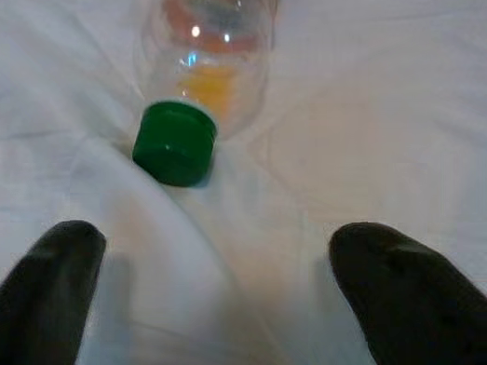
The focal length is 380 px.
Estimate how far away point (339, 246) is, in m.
0.100
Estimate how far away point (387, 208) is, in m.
0.142
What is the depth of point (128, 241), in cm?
13.7
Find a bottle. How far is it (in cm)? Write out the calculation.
Location: (204, 45)
Edges: (137, 71), (262, 90)
Size in pixels = √((262 - 137)² + (90 - 71)²) = 126 px
Actual size ≈ 6.0 cm
Depth = focal length × actual size / size in pixels = 380 × 6.0 / 126 = 18.1 cm
